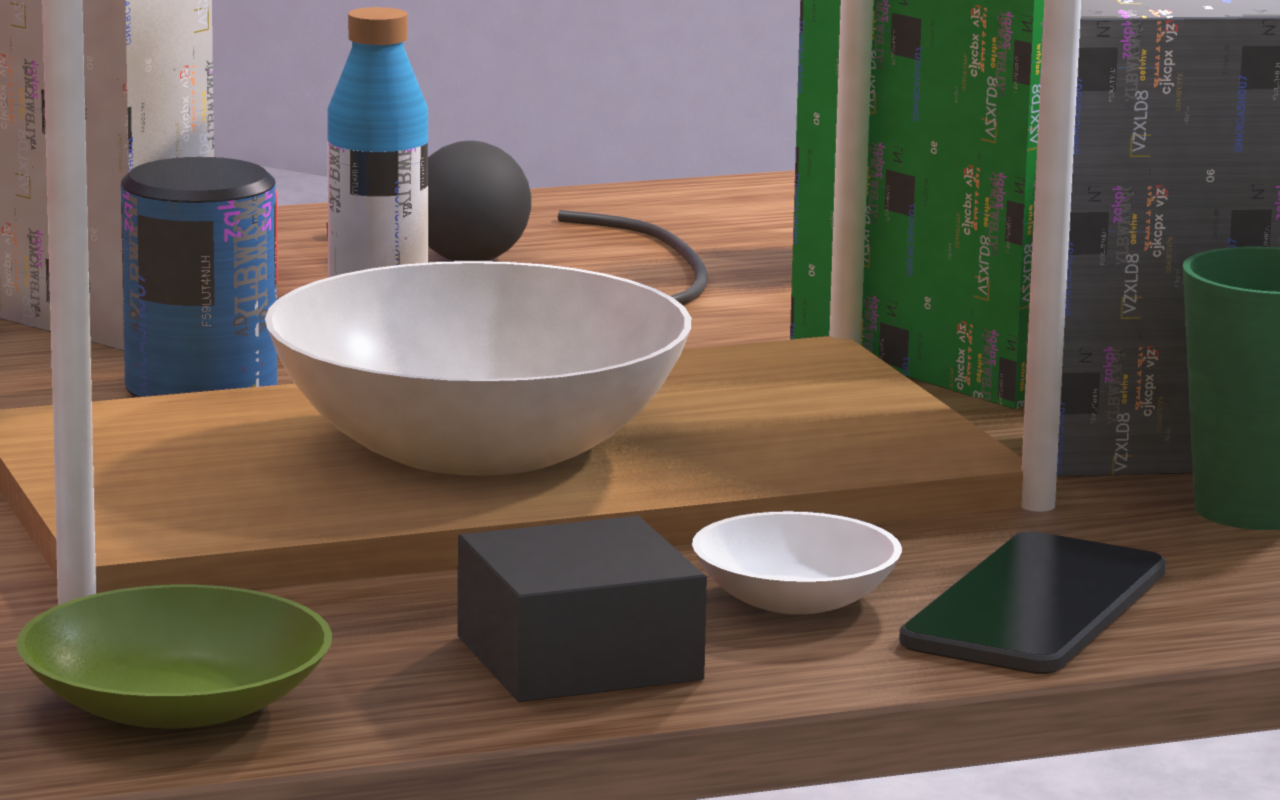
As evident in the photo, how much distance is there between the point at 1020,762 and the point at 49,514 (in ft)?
5.69

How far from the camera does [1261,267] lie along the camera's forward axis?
1842 millimetres

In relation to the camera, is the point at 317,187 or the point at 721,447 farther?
the point at 317,187

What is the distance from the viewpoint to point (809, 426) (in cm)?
189.0

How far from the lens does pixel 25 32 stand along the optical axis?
6.674ft

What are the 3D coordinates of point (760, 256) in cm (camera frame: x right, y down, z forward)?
(6.7, -7.9, 223.9)

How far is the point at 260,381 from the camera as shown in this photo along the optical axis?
6.426ft

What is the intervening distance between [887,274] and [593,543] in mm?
421

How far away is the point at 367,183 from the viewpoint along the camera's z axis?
6.739ft

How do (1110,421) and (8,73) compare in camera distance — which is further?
(8,73)

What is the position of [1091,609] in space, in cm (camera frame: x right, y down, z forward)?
(18.8, 8.7, 168.8)

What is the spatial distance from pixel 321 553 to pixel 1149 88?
43.2 centimetres

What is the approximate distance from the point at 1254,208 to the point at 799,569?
0.29 meters

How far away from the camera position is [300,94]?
5.19m

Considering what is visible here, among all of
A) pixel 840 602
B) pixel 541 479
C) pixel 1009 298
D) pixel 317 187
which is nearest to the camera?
pixel 840 602

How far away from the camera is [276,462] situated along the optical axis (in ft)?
5.99

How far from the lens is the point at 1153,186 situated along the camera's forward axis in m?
1.84
